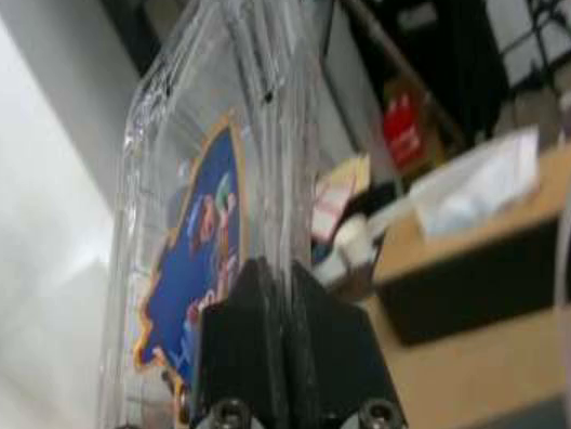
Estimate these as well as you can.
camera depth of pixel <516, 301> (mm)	526
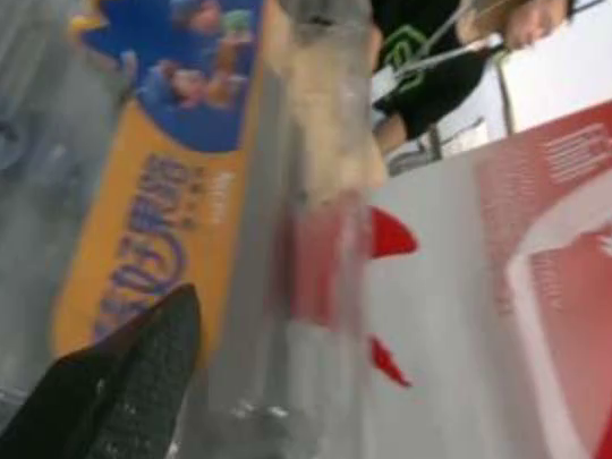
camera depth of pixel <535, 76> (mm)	2734
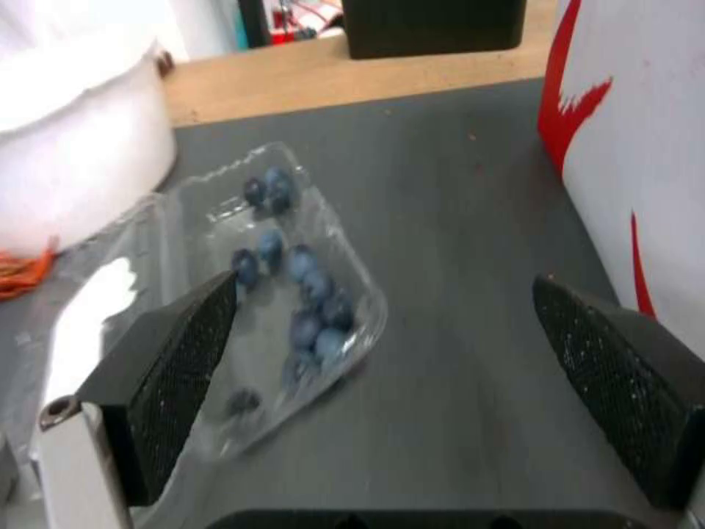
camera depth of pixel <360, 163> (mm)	327
